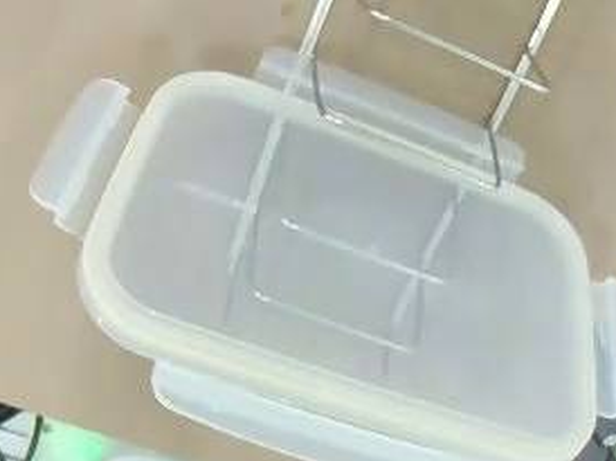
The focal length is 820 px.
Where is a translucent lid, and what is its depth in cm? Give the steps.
Position in the image: (345, 275)
Endpoints: (108, 186), (591, 357)
Span in pixels = sqrt((591 - 108)^2 + (357 - 186)^2) = 512 px
True span ≈ 18.1 cm
Depth = focal length * true span / span in pixels = 820 * 18.1 / 512 = 29.0 cm
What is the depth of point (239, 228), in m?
0.269
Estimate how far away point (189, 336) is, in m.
0.232
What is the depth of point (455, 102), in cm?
35.9
